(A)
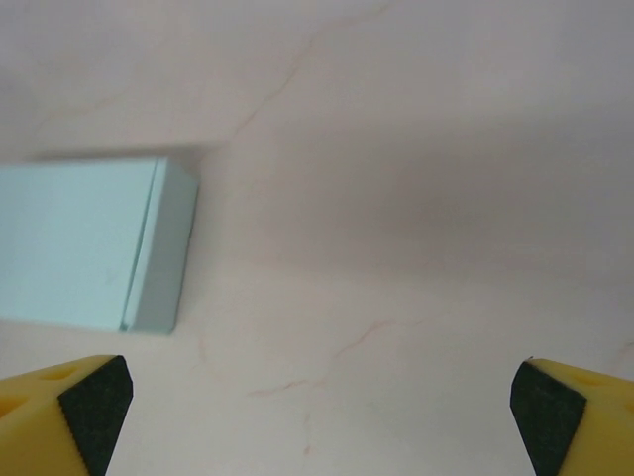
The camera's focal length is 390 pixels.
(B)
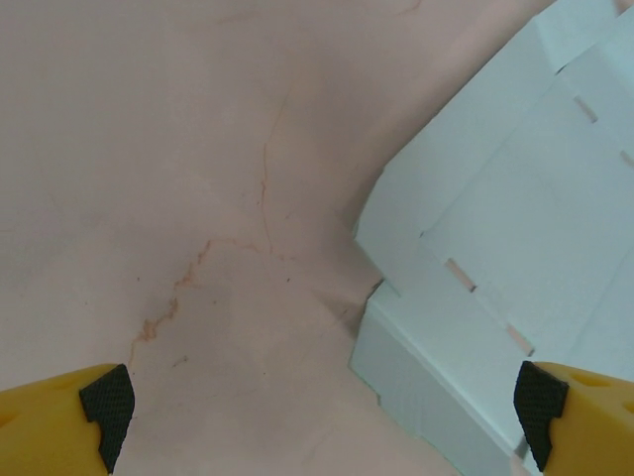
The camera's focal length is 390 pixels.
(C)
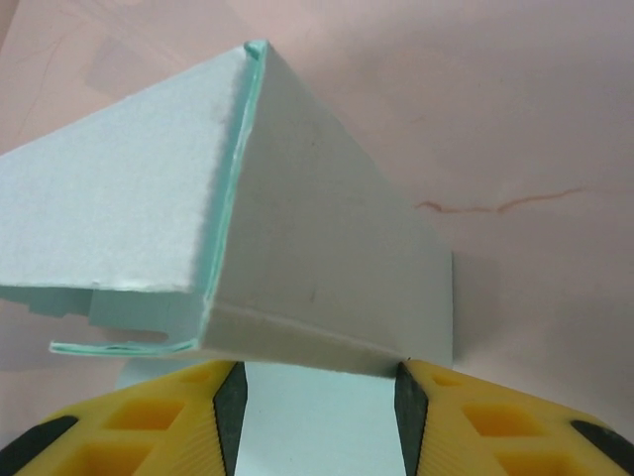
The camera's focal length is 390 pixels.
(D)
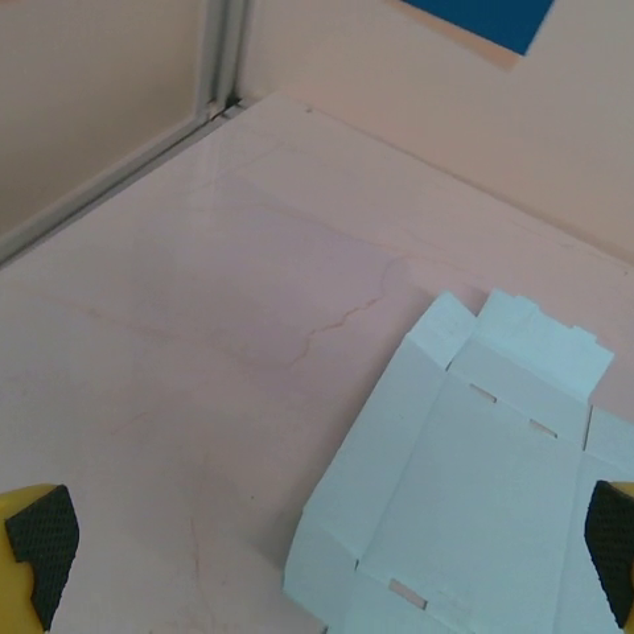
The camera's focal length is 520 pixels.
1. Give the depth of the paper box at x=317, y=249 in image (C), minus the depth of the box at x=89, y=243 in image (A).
-16.6 cm.
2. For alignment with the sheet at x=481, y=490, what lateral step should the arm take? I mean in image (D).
8.9 cm right.
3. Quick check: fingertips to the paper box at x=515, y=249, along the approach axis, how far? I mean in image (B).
Approx. 11.0 cm.
